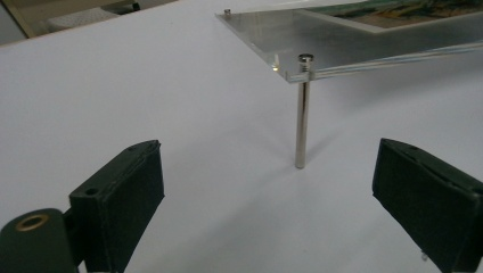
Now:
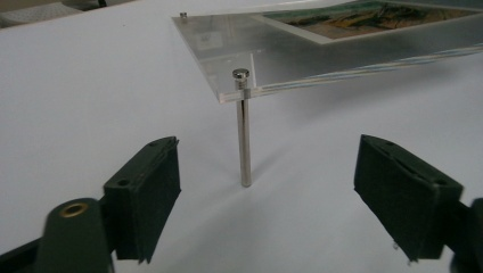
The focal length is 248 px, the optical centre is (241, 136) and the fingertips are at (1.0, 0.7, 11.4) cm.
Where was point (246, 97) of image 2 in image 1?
[311, 79]
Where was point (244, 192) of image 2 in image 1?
[296, 174]
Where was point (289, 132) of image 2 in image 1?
[340, 119]
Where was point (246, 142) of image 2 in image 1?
[304, 124]
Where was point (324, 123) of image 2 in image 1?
[375, 111]
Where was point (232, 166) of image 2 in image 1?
[286, 149]
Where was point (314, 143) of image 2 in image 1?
[365, 130]
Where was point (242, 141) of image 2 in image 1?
[300, 123]
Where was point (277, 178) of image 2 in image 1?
[329, 161]
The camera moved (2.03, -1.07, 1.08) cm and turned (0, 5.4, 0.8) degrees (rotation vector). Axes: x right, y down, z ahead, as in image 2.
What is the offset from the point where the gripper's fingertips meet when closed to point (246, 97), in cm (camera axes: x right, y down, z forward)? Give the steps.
In image 1: (311, 79)
Lens distortion: small
Without the rotation = (311, 79) rotated by (0, -5.4, -0.8) degrees = (286, 79)
Shift in x = 286 - 246 = 40 px
Pixels from centre = 286 - 241 = 45 px
Depth = (focal length · move right - pixels from centre · move ahead) / shift = (248 · 2.03 - 45 · 1.08) / 40 = (503.44 - 48.6) / 40 = 454.84 / 40 = 11.4 cm
Right of the camera = (x - centre x) · depth / focal length = (246 - 241) · 11.4 / 248 = 0.2 cm
Down from the camera = (y - centre y) · depth / focal length = (97 - 136) · 11.4 / 248 = -1.8 cm
Offset = (right, down, depth) - fingertips = (0.2, -1.8, 11.4) - (1.0, 0.7, 11.4) = (-0.8, -2.5, 0.0) cm
Between the fingers? no
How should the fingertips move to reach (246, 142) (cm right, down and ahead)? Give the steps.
In image 1: (304, 124)
Lens distortion: small
Without the rotation = (304, 124) rotated by (0, -5.4, -0.8) degrees = (279, 124)
Shift in x = 279 - 246 = 33 px
Pixels from centre = 279 - 241 = 38 px
Depth = (focal length · move right - pixels from centre · move ahead) / shift = (248 · 2.03 - 38 · 1.08) / 33 = (503.44 - 41.04) / 33 = 462.4 / 33 = 14.0 cm
Right of the camera = (x - centre x) · depth / focal length = (246 - 241) · 14.0 / 248 = 0.3 cm
Down from the camera = (y - centre y) · depth / focal length = (142 - 136) · 14.0 / 248 = 0.3 cm
Offset = (right, down, depth) - fingertips = (0.3, 0.3, 14.0) - (1.0, 0.7, 11.4) = (-0.7, -0.4, 2.6) cm
Between the fingers? no
